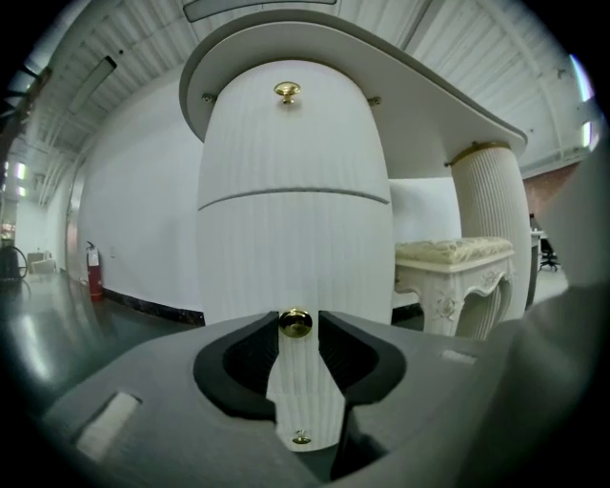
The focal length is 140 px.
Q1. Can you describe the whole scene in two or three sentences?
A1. A gripper with dark-lined jaws faces a white, rounded piece of furniture with shiny gold knobs, beneath a curved top. To the right are a fluted column and an ornate white stool with a patterned cushion. A red fire extinguisher stands by the white wall on the left, under a ribbed ceiling.

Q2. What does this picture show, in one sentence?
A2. It shows a wide-angle view from a gripper in front of white furniture with gold knobs, with an ornate cushioned stool beside it.

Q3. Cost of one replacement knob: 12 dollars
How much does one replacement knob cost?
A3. 12 dollars

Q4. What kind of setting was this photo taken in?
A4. A large indoor room

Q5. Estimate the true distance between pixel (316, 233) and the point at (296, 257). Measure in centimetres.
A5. About 2.8 centimetres, straight-line.

